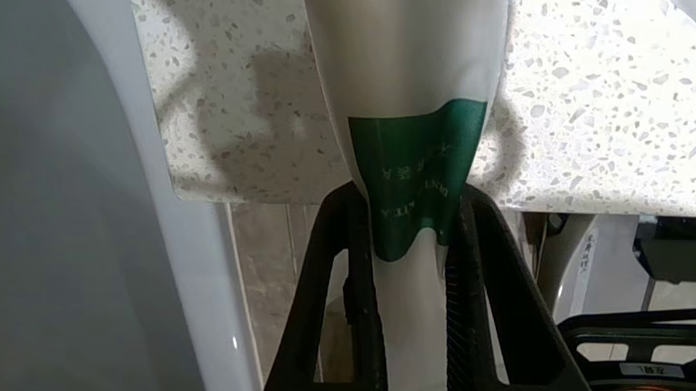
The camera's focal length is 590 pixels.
Question: Please report the distance between the lens and point (x=216, y=360). (in inches) A rough figure will do. Leave out the unit.
Answer: 27

Question: How far away from the viewer does point (x=526, y=141) sit (inches)? A rough figure will do. Leave out the unit.
Answer: 10

Question: Tell me the distance from the camera to point (x=522, y=33). (in inches) A rough figure will do. Leave out the unit.
Answer: 9

Question: How far away from the viewer does point (x=107, y=184) sit (inches)? A rough figure will do. Leave out the unit.
Answer: 42

Question: What depth does the camera see point (x=447, y=136) at (inches)? A rough figure will do. Leave out the unit.
Answer: 4

Question: What distance is point (x=383, y=248) from the camera at (inches)? A rough figure will do. Leave out the unit.
Answer: 5

